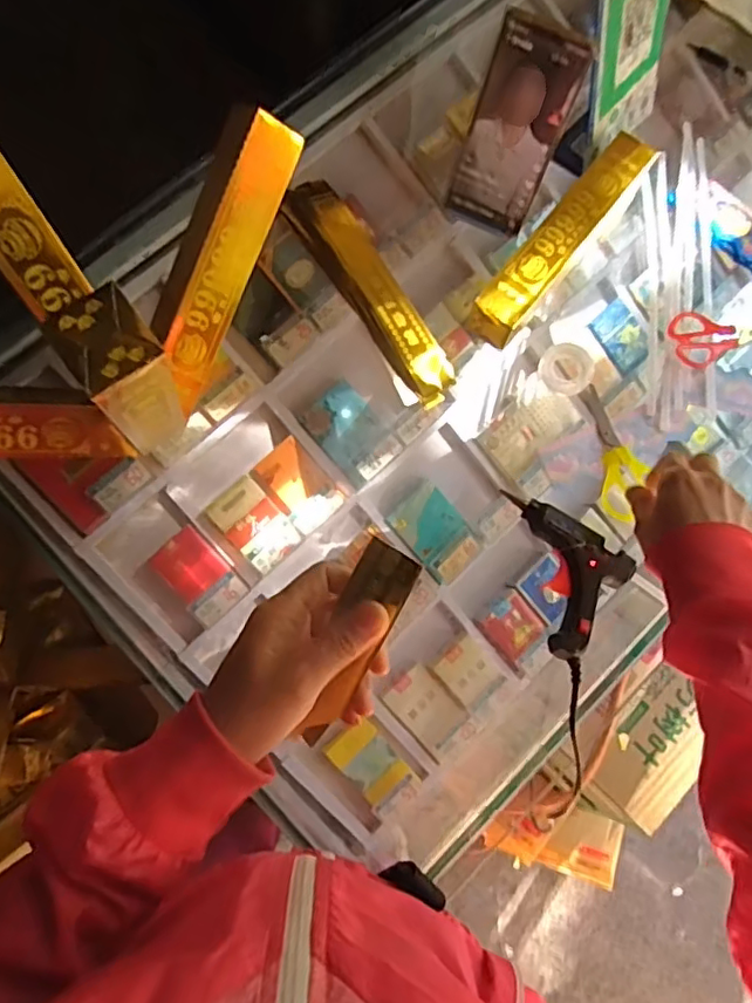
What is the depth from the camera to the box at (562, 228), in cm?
59.9
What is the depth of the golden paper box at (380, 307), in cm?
60.2
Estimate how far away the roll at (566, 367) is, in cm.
59.6
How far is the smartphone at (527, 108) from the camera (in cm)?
56.0
